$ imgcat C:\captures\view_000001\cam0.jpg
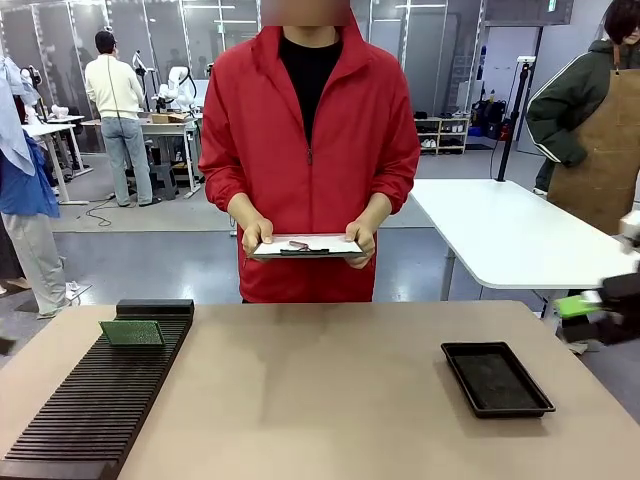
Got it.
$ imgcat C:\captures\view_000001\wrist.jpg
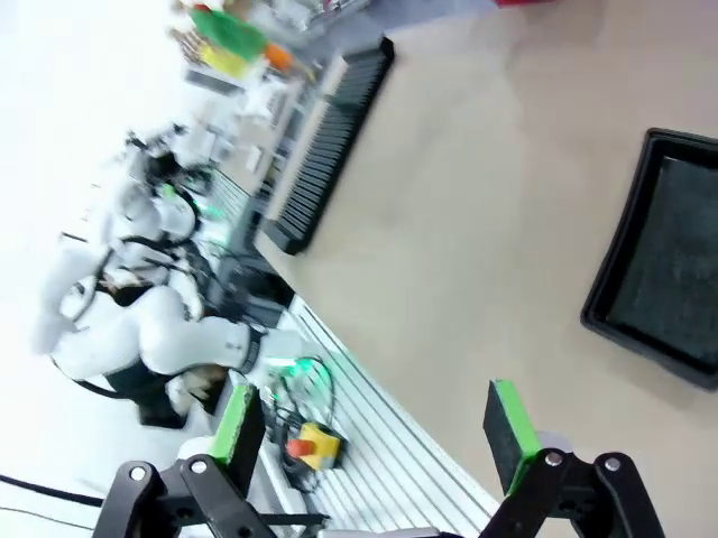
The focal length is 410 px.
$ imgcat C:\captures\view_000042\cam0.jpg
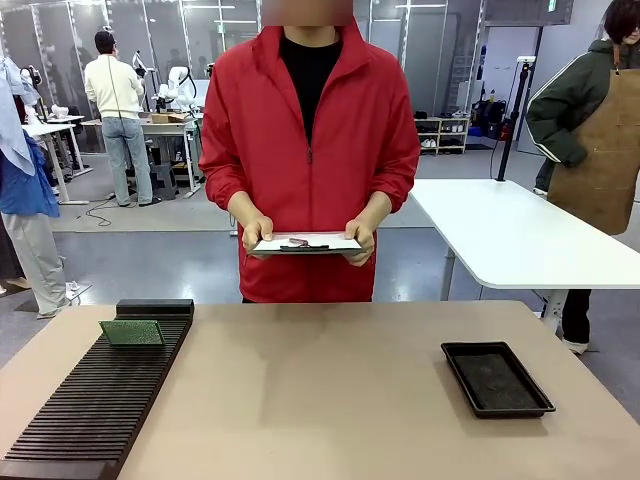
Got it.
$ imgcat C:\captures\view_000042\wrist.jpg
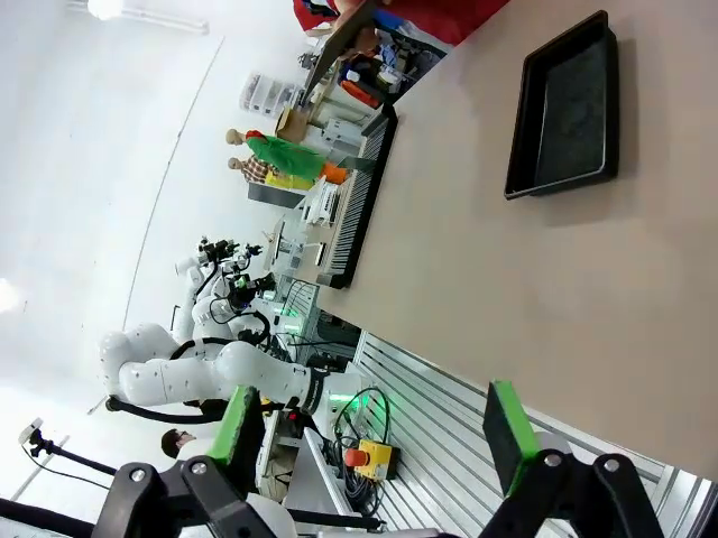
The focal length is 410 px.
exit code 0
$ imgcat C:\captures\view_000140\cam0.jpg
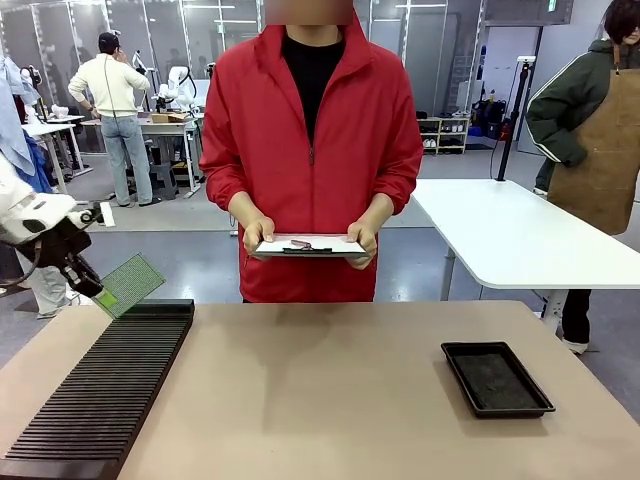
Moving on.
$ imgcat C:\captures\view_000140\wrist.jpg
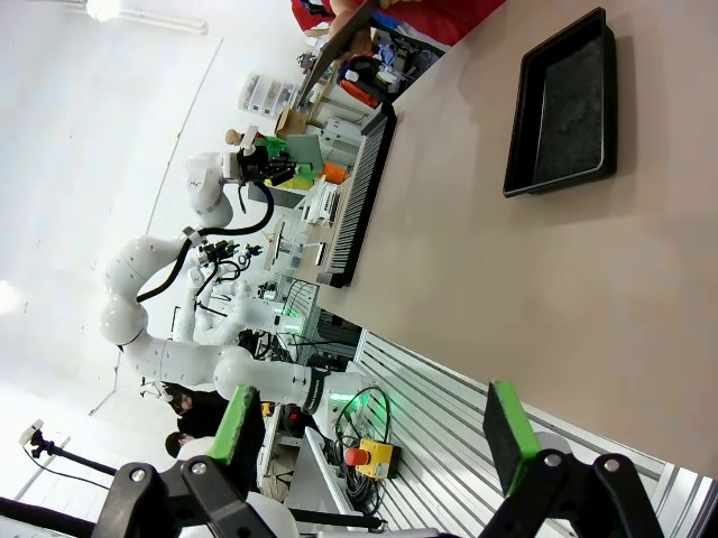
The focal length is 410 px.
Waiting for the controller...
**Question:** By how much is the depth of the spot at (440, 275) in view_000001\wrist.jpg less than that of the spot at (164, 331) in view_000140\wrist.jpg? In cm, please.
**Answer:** 455 centimeters

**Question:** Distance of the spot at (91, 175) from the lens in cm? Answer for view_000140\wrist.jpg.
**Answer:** 442 centimeters

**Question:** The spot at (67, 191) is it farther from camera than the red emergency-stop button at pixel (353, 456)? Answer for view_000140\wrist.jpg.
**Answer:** yes

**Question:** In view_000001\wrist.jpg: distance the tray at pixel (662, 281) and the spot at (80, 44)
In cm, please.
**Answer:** 542 centimeters

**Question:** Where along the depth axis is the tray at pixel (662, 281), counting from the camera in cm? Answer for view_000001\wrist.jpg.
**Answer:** 26 centimeters

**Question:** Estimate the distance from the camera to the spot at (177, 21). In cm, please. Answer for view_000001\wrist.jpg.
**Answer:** 375 centimeters

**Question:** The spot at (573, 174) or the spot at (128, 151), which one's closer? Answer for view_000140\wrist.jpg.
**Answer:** the spot at (573, 174)

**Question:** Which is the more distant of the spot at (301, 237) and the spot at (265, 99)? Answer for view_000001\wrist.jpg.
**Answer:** the spot at (265, 99)

